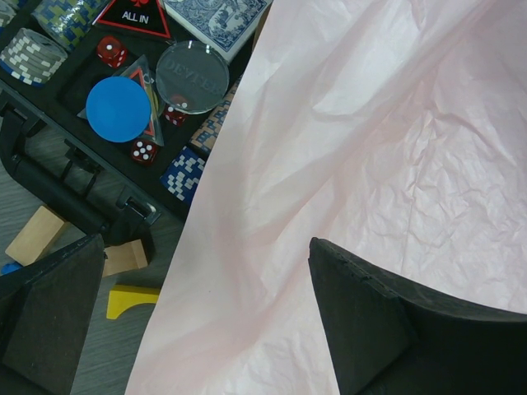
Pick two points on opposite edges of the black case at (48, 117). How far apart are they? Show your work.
Physical span ≈ 12.2 cm
Edges: (5, 167), (98, 59)
Span in the image = sqrt((98 - 5)^2 + (167 - 59)^2) = 143 px
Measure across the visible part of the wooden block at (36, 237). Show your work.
Physical span ≈ 5.0 cm
Edges: (18, 262), (55, 215)
Span in the image = sqrt((55 - 18)^2 + (262 - 215)^2) = 60 px
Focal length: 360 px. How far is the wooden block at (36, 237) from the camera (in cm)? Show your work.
Depth = focal length * physical span / span in the image = 360 * 5.0 / 60 = 30.0 cm
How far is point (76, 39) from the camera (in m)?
0.274
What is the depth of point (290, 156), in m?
0.227
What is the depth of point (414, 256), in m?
0.354
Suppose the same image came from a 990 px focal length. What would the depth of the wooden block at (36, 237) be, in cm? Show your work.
Depth = focal length * physical span / span in the image = 990 * 5.0 / 60 = 82.5 cm
